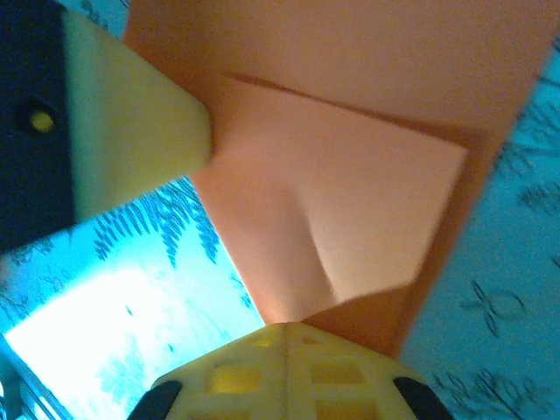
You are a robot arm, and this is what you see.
What's the camera's distance to point (115, 131)? Measure in cm. About 6.0 cm.
What's the camera's distance to point (76, 390)? Measure in cm. About 19.5 cm.
What's the camera's distance to point (464, 363)? Measure in cm. About 7.1 cm.
What's the camera's distance to point (188, 12)? Measure in cm. About 8.4 cm.
